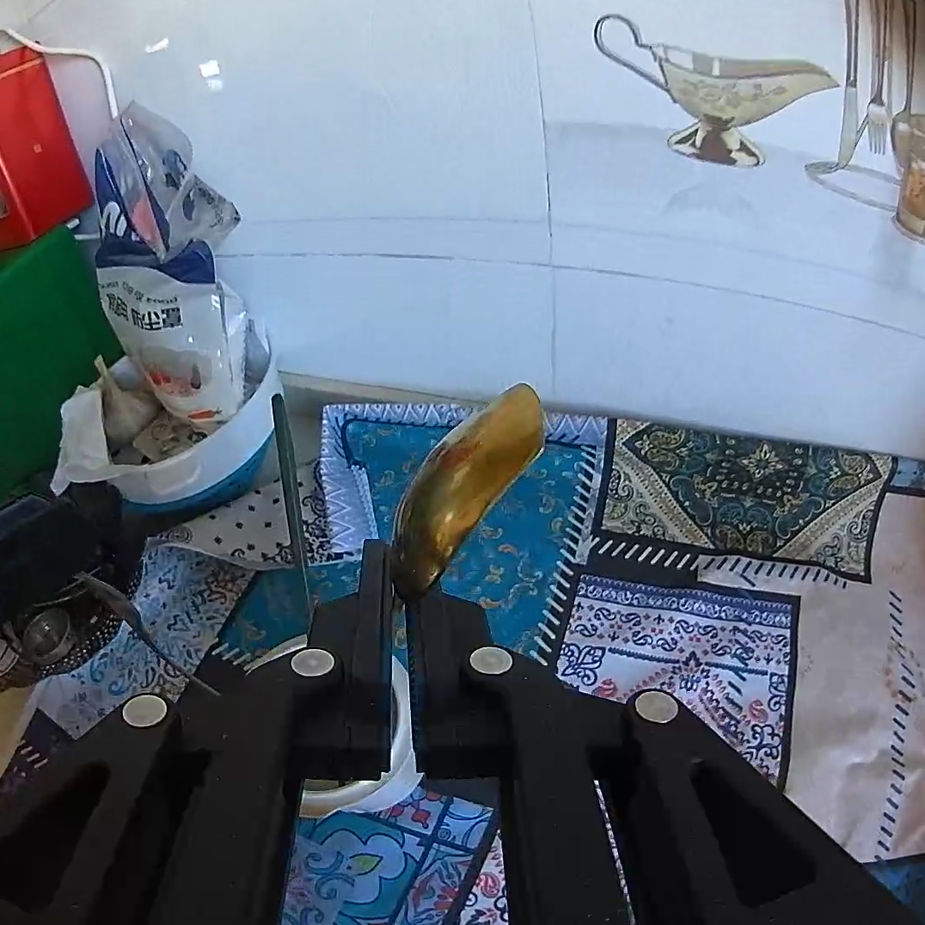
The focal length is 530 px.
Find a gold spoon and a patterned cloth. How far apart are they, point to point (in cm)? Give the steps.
Gold spoon: at (472, 487), depth ≈ 10.5 cm
Patterned cloth: at (747, 547), depth ≈ 32.2 cm
Gap in the image plane ≈ 26.3 cm
Depth gap = 32.2 − 10.5 = 21.7 cm
Distance = √(gap in the image plane² + depth gap²) = √(26.3² + 21.7²) = 34.1 cm
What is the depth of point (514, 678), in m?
0.074
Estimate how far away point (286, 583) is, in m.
0.390
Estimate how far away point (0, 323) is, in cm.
36.8
